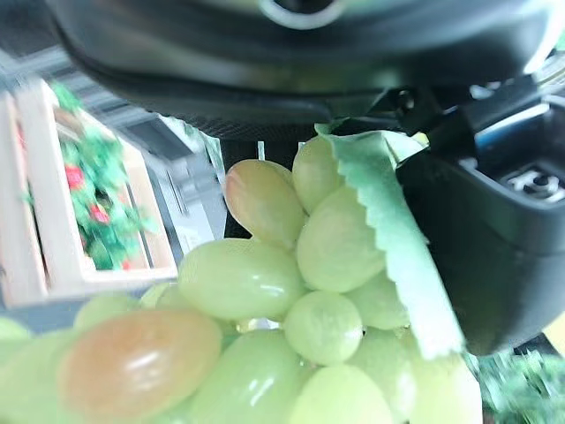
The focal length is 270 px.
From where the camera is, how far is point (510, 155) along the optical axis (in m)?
0.055

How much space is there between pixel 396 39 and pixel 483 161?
0.030 m

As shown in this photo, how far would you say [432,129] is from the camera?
6.1 cm

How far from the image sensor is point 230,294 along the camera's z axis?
69mm

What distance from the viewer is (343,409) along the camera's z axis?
0.060m

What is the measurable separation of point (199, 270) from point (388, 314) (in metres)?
0.051

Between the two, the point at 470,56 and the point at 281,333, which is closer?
the point at 470,56

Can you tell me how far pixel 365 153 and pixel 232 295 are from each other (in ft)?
0.167

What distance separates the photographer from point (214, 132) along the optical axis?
8.4 centimetres

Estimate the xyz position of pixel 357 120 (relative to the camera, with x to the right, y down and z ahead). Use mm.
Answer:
(17, -29, 77)

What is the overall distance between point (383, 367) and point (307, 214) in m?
0.045

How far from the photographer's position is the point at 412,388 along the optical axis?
66mm

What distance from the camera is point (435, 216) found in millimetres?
62

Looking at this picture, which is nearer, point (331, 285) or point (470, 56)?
point (470, 56)

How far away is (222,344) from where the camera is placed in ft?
0.226

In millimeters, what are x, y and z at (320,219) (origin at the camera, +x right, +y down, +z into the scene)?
(6, 0, 68)

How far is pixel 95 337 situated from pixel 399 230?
0.075 m

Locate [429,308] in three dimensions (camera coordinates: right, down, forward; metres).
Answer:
(0.031, 0.020, 0.062)

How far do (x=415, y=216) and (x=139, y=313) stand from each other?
2.89 inches

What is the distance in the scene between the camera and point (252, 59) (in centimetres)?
4.7
